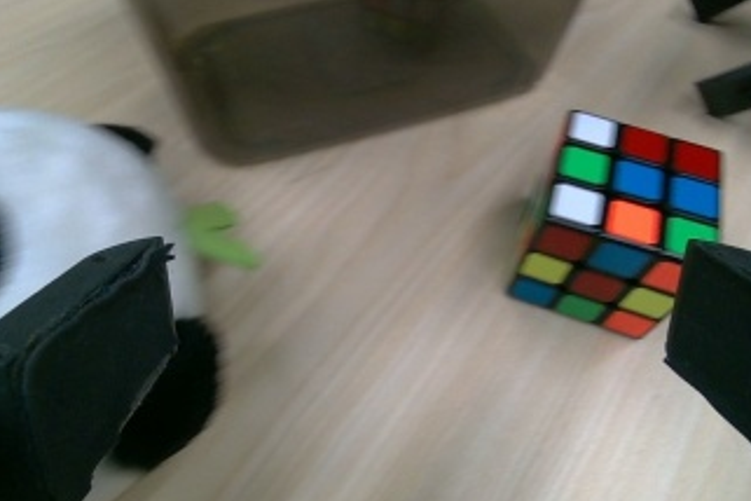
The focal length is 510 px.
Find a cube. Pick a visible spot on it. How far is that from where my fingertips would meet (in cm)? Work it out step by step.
Where the fingertips would meet: at (417, 263), depth ≈ 11.4 cm
Cube: at (618, 225), depth ≈ 16.5 cm
Ahead = object depth - fingertip depth = 16.5 - 11.4 = 5.1 cm
Right of the fingertips ≈ 7.0 cm
Down from the fingertips ≈ -0.9 cm
Total distance = √(ahead² + right² + down²) = √(5.1² + 7.0² + (-0.9)²) = 8.7 cm
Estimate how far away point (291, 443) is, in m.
0.18
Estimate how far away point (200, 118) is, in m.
0.21
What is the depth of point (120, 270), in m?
0.08
